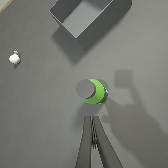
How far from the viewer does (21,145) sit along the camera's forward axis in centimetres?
28.8

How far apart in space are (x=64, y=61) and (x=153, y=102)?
0.273 metres

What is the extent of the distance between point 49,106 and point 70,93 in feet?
0.293

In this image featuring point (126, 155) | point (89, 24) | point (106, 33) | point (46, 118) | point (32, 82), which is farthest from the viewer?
point (32, 82)

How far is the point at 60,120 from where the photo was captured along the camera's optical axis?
248 mm

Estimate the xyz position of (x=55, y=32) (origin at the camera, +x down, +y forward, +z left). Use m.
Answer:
(-0.219, 0.348, 0.121)

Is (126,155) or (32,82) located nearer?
(126,155)

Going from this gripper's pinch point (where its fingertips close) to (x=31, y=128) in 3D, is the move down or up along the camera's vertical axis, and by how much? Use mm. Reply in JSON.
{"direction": "down", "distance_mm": 113}

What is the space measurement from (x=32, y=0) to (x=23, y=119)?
0.675 m

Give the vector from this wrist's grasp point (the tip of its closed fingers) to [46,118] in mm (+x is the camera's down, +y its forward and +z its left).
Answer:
(71, 176, 134)

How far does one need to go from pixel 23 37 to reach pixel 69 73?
394 mm

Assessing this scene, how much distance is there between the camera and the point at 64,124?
241 millimetres

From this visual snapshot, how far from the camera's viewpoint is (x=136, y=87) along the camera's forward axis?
190 millimetres

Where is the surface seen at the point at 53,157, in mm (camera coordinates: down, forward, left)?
(207, 233, 85)

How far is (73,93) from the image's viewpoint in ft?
0.823

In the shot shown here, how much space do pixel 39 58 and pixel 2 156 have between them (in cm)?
40.7

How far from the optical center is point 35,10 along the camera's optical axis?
0.455 meters

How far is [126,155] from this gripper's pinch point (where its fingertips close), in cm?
15.3

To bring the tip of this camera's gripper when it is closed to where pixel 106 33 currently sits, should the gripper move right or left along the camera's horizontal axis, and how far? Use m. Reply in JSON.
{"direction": "right", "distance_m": 0.060}

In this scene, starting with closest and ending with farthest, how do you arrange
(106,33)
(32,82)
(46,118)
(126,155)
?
(126,155)
(106,33)
(46,118)
(32,82)

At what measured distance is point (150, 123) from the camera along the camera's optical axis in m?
0.167

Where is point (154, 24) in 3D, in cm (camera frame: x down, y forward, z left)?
(-14.7, 20.4, -17.4)

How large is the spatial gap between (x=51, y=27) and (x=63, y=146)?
45.4 cm

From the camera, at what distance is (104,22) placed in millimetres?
223

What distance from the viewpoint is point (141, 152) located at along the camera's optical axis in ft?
0.534

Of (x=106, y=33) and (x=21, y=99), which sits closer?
(x=106, y=33)
